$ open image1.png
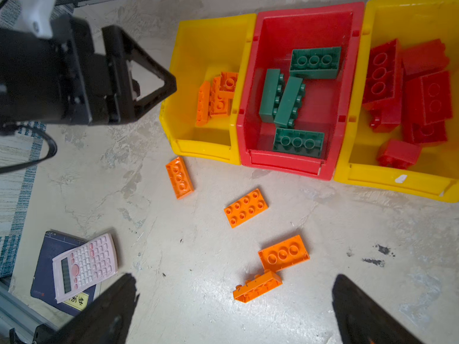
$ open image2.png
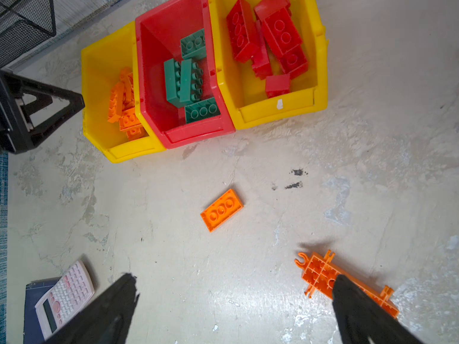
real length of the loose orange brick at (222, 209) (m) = 0.065
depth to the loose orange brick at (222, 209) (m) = 0.307
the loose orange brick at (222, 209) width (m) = 0.032
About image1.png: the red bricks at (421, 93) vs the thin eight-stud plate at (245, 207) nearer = red bricks
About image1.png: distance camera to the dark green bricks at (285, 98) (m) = 0.276
